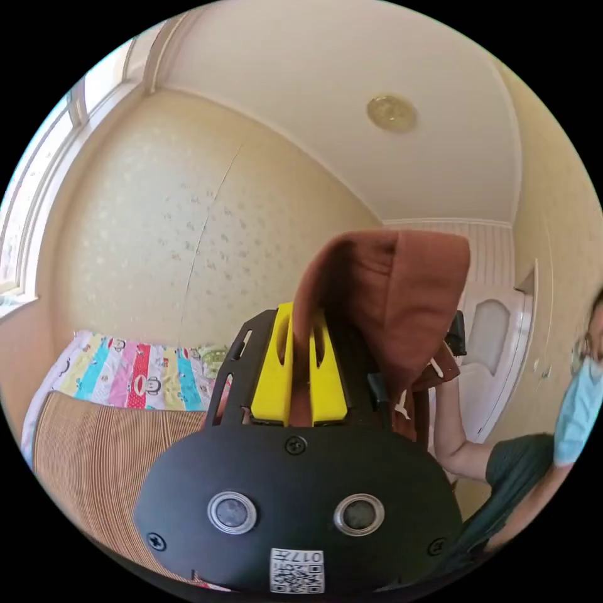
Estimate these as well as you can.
- Is point [291, 279] or is point [186, 267] the farther one from the camera?
- Point [291, 279].
- Distance from camera: which is greater, point [280, 269] or point [205, 343]?
- Point [280, 269], it's more distant.
- distance camera point [201, 333]
Use m.
- 1.71 m.
- Is the gap between the camera and point [247, 277] smaller than 0.9 m? (Y/N)
- N
- Point [196, 276] closer than 0.9 m to the lens? (Y/N)
- N
